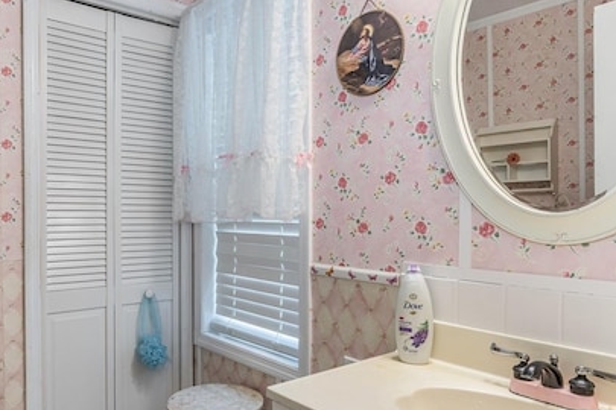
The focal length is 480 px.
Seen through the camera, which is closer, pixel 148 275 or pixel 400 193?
pixel 400 193

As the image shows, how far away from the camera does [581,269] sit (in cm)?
110

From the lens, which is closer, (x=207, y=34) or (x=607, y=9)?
(x=607, y=9)

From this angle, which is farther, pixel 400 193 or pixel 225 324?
pixel 225 324

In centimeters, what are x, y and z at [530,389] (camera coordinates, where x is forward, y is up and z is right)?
(106, -38, 45)

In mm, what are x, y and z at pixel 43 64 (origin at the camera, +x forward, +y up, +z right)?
(1808, 569, -1070)

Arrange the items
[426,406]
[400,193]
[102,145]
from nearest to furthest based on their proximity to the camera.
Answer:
[426,406] < [400,193] < [102,145]

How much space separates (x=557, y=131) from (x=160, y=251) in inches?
65.1

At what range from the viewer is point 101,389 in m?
1.96

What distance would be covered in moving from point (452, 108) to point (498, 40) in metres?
0.18

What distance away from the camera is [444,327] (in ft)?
4.24

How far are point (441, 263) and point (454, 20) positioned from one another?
2.05ft

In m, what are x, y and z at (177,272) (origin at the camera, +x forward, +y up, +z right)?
(2.21, -0.33, -0.63)

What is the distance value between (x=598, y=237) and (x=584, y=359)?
0.25m

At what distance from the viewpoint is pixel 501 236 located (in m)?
1.22

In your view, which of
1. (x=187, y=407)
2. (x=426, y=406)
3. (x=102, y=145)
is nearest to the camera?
(x=426, y=406)

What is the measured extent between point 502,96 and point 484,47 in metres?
0.13

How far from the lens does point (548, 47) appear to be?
1173 millimetres

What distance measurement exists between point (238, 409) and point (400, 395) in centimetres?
84

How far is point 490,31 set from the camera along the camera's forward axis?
1252 millimetres

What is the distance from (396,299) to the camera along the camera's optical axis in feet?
4.59

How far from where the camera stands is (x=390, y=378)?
1.16 metres

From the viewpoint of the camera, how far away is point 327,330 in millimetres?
1600
